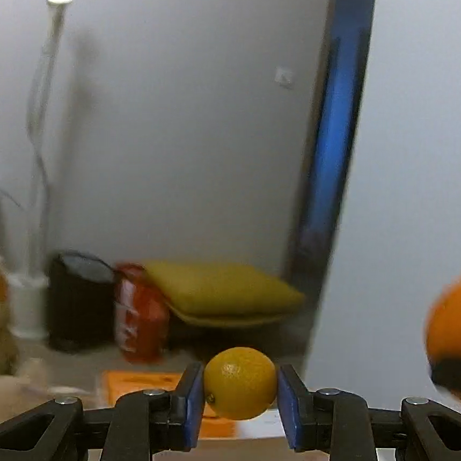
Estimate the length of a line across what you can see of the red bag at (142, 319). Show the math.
True size: about 40.2 cm
Endpoints: (142, 362), (143, 270)
Size in pixels = sqrt((143 - 142)^2 + (362 - 270)^2) = 92 px
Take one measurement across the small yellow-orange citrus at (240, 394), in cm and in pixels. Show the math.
True size: about 2.6 cm
Endpoints: (240, 346), (240, 421)
Size in pixels = 421 - 346 = 75 px
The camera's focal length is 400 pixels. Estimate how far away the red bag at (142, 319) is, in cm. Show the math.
Depth = focal length * true size / size in pixels = 400 * 40.2 / 92 = 174.8 cm
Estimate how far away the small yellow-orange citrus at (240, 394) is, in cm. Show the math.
Depth = focal length * true size / size in pixels = 400 * 2.6 / 75 = 13.9 cm
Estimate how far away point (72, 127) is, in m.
1.626
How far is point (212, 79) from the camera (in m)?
1.749
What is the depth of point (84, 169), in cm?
170.0
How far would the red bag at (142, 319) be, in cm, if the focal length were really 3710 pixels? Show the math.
Depth = focal length * true size / size in pixels = 3710 * 40.2 / 92 = 1621.1 cm
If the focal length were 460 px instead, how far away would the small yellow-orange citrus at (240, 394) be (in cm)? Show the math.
Depth = focal length * true size / size in pixels = 460 * 2.6 / 75 = 15.9 cm
